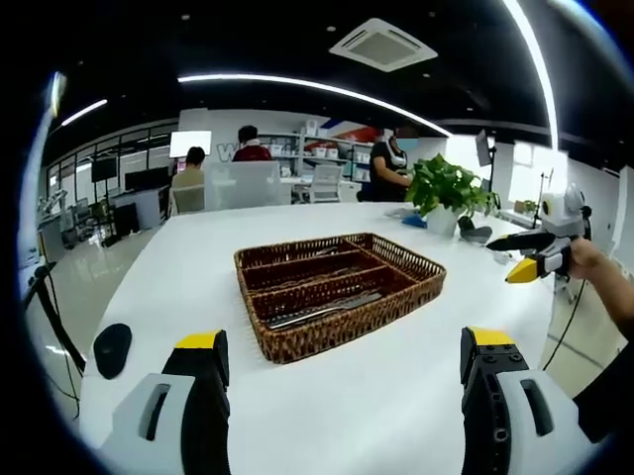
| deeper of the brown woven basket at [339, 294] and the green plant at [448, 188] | the green plant |
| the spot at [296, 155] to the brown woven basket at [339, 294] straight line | 508 centimetres |
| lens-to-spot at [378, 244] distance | 52 centimetres |
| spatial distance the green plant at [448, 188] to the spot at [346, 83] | 374 centimetres |
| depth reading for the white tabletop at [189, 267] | 40 centimetres |
